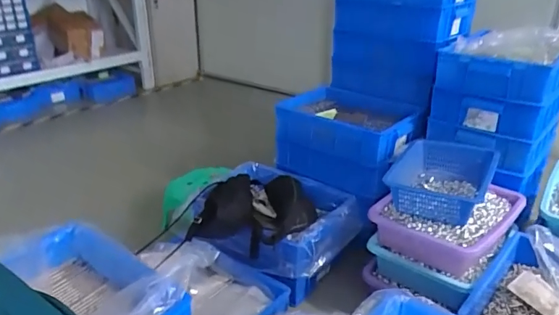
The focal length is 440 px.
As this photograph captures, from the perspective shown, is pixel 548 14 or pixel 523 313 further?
pixel 548 14

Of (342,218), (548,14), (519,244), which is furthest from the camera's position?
(548,14)

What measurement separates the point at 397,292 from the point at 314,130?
0.71 meters

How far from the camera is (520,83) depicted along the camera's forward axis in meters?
1.13

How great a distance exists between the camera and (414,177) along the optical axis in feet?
4.10

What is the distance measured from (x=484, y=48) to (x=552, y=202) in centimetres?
47.4

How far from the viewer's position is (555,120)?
125.7 centimetres

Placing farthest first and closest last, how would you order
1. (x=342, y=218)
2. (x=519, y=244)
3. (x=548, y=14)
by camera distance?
(x=548, y=14), (x=342, y=218), (x=519, y=244)

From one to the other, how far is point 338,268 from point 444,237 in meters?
0.49

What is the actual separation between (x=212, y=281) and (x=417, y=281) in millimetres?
538

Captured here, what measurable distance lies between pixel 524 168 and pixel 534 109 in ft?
0.52

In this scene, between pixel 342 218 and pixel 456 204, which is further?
pixel 342 218

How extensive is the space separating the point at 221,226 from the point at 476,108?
2.556ft

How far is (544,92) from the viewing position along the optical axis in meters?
1.08

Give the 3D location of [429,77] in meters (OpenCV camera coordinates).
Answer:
(0.439, -0.235, 1.305)

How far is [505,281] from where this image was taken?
3.545ft

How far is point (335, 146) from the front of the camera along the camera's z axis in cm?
137.1

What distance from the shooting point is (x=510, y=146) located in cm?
118.9

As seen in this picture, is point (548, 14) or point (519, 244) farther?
point (548, 14)

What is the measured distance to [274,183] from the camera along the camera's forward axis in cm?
139.5

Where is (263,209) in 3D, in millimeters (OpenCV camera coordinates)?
(-47, 155, 1333)

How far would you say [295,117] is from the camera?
4.778 ft

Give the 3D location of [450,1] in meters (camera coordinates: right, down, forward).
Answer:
(0.474, -0.434, 1.235)
